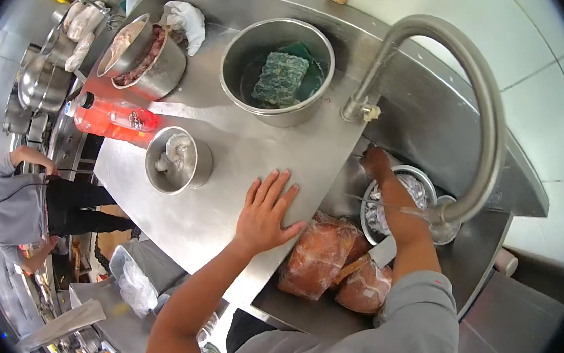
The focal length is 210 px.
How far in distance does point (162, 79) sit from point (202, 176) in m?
0.236

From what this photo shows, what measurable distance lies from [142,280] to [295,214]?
0.969m

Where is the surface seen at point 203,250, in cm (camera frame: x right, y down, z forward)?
(-17.0, 16.2, 41.1)

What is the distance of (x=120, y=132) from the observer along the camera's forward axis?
1.227ft

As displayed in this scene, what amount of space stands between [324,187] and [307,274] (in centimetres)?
24.9

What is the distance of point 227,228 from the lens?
40.7 cm

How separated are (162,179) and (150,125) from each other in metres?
0.138

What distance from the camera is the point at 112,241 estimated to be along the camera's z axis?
131.7cm

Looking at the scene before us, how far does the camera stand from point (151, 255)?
0.925 m

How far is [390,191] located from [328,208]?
0.950 ft

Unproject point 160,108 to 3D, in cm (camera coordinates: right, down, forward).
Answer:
(-29.7, -16.5, 42.8)

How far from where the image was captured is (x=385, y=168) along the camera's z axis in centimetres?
47.9

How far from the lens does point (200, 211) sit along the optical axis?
416 millimetres

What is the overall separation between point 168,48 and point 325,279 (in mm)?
677

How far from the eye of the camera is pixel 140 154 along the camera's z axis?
0.433 m

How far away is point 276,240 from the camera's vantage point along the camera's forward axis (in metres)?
0.368

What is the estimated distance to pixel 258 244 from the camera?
1.166 ft

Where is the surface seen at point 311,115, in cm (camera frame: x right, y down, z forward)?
(5.7, -11.8, 39.2)
